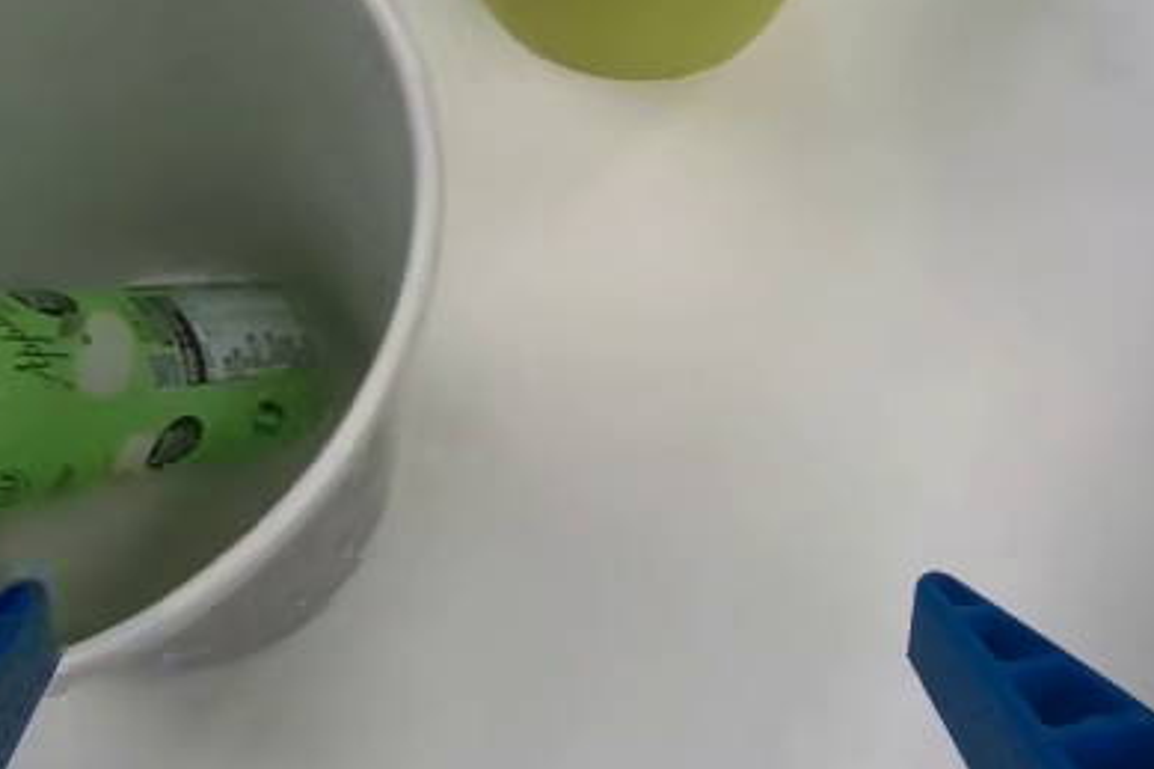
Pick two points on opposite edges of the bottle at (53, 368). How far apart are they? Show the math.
Physical size ≈ 5.7 cm
Edge pixels: (45, 291), (66, 491)
Apparent size = √((66 − 45)² + (491 − 291)²) = 201 px
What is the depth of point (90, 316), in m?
0.334
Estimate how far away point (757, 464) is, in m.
0.456
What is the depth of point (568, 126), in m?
0.515
